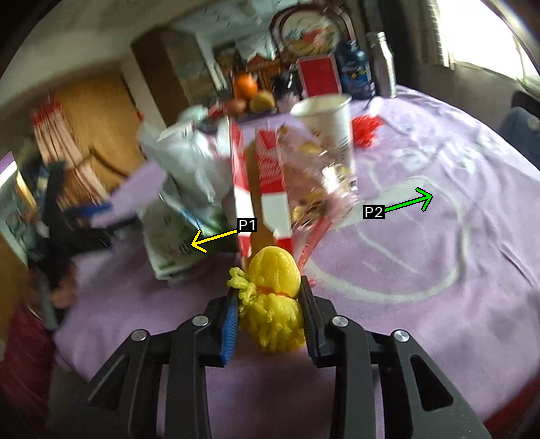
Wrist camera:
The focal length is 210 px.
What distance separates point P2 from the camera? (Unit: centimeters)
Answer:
15.6 cm
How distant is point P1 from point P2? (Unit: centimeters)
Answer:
22.8 cm
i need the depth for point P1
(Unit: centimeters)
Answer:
17.1 cm
